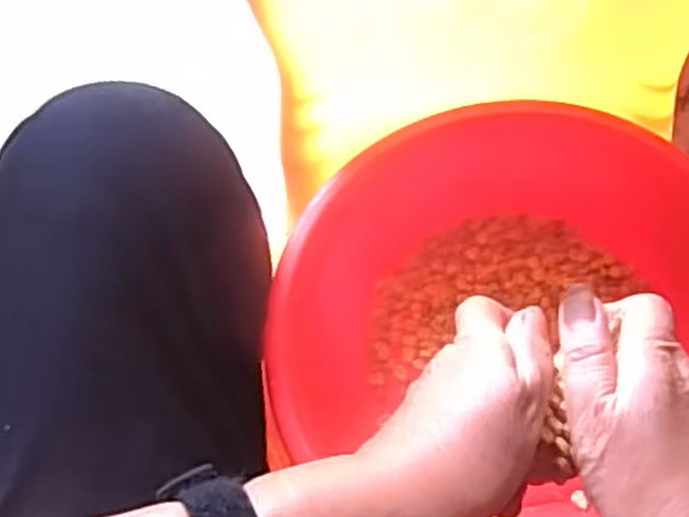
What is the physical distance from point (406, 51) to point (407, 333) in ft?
0.586

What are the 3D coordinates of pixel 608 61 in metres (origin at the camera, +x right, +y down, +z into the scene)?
(0.157, -0.117, 0.475)

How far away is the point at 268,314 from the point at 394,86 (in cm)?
16.6

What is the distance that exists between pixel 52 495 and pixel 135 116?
6.71 inches

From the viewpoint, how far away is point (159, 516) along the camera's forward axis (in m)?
0.289

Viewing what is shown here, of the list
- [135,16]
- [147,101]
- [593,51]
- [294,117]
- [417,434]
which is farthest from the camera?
[135,16]

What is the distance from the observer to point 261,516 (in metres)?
0.287

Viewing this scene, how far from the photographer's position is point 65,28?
1.160 m

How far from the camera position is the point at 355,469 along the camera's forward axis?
0.309 metres

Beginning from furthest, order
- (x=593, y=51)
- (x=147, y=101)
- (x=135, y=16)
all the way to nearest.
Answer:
(x=135, y=16) > (x=593, y=51) > (x=147, y=101)

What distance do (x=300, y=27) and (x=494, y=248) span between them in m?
0.195

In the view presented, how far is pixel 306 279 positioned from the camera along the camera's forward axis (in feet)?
1.548

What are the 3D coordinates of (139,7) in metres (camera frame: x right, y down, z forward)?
(-0.285, -0.353, 1.192)

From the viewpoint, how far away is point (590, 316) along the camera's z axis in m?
0.351

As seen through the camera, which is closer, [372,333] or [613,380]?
[613,380]

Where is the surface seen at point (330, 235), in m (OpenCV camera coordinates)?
(-0.008, -0.014, 0.486)

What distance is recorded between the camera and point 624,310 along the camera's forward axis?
36.8 centimetres

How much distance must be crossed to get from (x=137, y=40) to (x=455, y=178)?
0.794 meters

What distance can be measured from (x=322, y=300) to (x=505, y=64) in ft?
0.592

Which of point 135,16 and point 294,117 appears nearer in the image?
point 294,117

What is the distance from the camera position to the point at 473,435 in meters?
0.313

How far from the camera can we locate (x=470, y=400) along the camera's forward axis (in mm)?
325

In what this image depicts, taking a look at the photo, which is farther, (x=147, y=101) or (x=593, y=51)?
(x=593, y=51)
